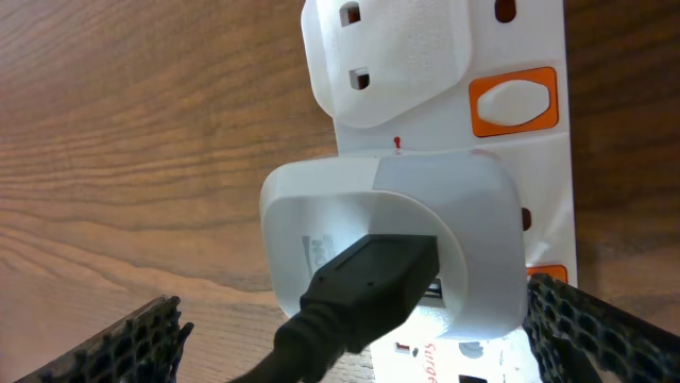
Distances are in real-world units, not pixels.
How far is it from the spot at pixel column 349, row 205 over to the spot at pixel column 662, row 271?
Roughly 0.101 meters.
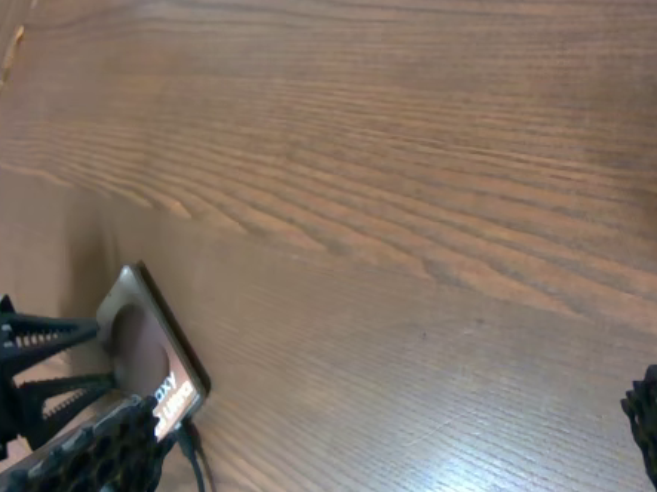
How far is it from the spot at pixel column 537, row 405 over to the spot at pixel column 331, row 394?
Roughly 0.138 meters.
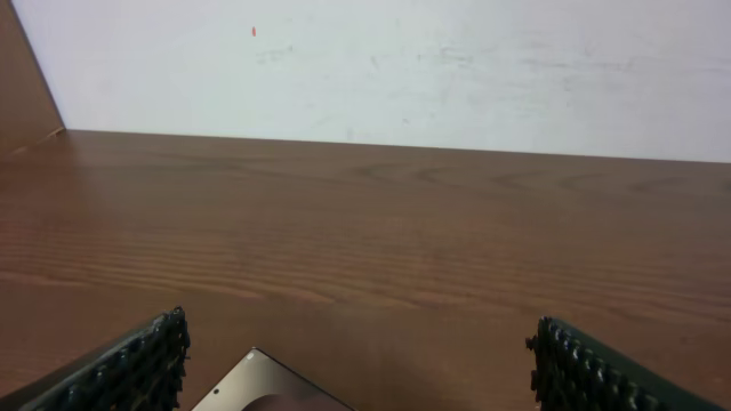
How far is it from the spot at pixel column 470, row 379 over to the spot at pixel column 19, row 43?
Roughly 0.747 meters.
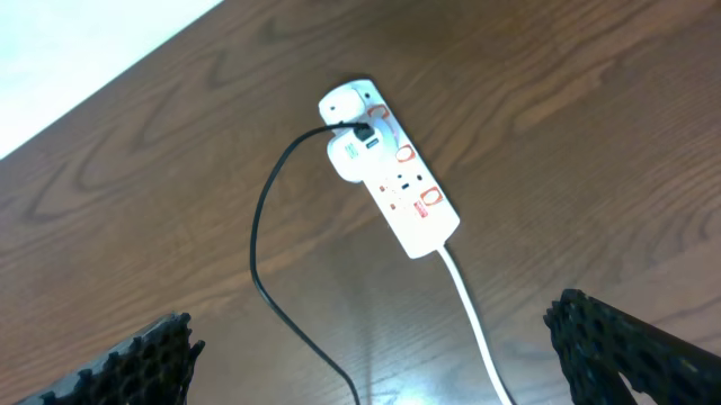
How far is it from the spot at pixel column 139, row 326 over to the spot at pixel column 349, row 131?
Roughly 0.370 meters.
